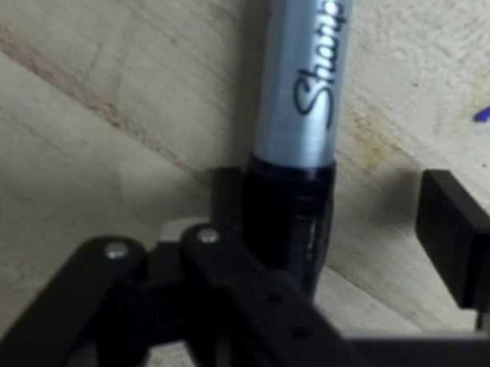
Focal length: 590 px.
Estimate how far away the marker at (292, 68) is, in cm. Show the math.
Physical size ~ 1.9 cm
Opposite edges: (264, 65), (342, 74)
Apparent size = sqrt((342 - 264)**2 + (74 - 65)**2) = 79 px
Depth = focal length * physical size / apparent size = 590 * 1.9 / 79 = 14.2 cm
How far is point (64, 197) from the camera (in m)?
0.17
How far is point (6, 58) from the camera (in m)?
0.15
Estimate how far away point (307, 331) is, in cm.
8.8
